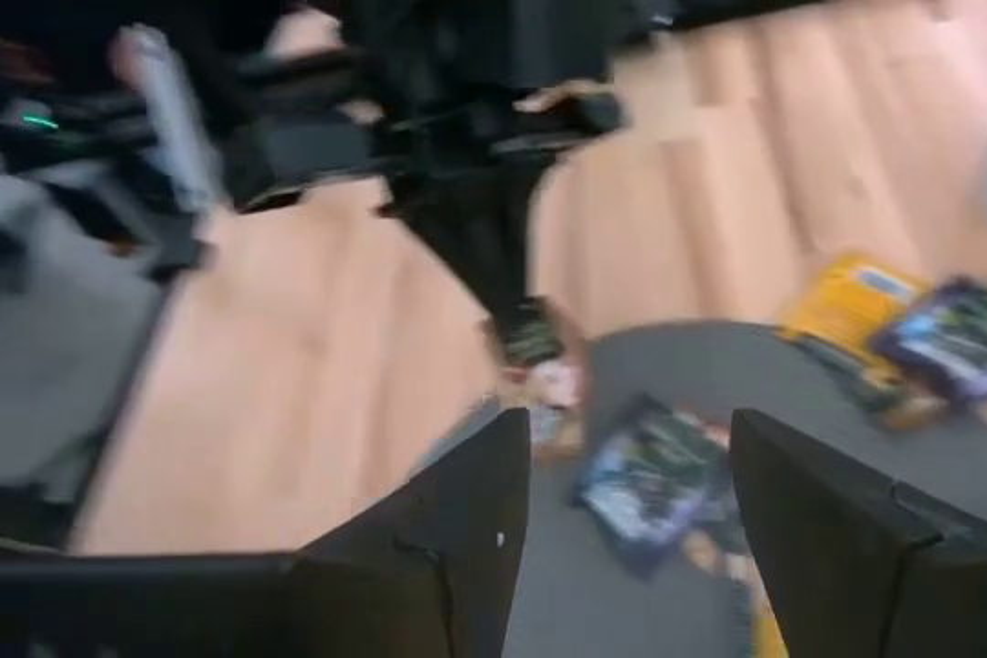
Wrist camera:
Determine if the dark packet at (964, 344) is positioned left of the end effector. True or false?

False

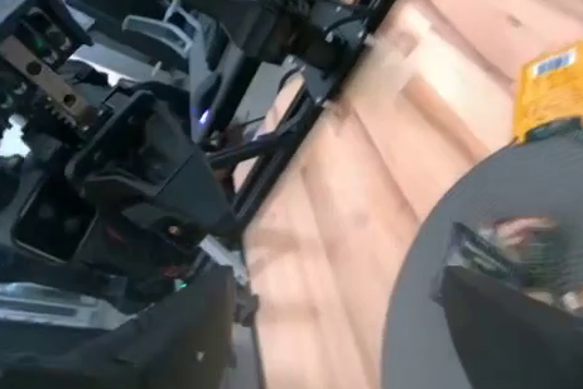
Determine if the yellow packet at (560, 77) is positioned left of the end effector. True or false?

False

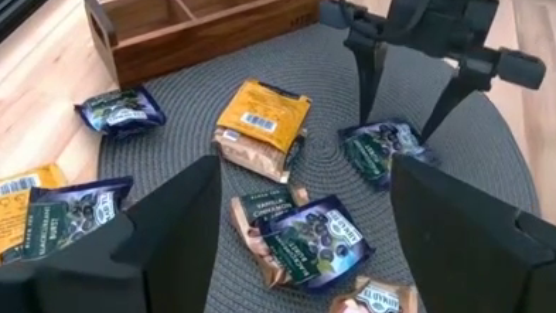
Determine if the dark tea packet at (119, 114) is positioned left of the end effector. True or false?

True

